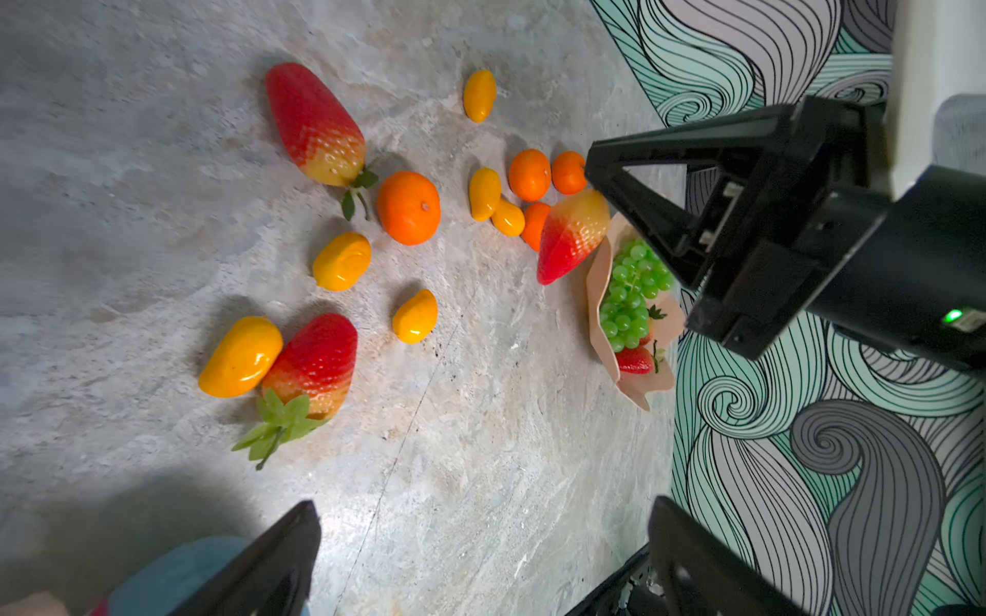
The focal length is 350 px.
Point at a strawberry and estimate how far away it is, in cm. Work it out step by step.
Position in the image: (568, 239)
Edge pixels: (548, 216), (587, 255)
Size in pixels = √((587 − 548)² + (255 − 216)²) = 55 px
True size ≈ 3.2 cm
Distance = focal length × true size ÷ size in pixels = 350 × 3.2 ÷ 55 = 20.4 cm
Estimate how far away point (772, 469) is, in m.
0.642
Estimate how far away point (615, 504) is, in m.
0.497
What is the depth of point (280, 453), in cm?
19.1
